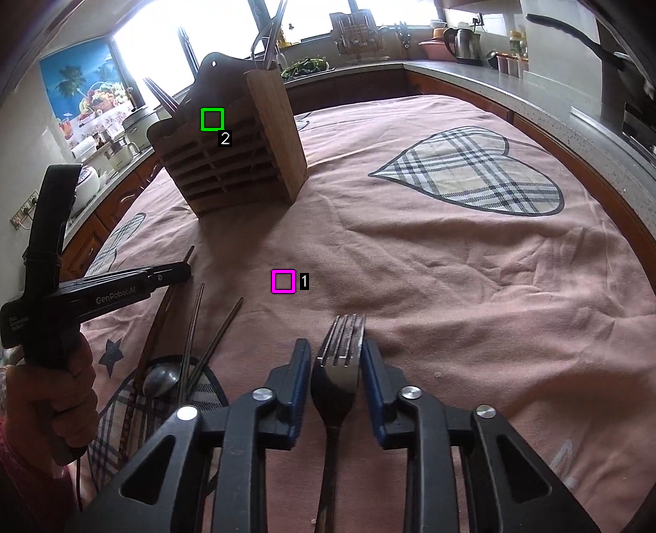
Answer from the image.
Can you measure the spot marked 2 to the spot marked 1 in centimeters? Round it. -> Close to 16 centimetres.
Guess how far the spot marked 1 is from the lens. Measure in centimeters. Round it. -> Somewhere near 17 centimetres.
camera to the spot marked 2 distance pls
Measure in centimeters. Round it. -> I'd estimate 17 centimetres.
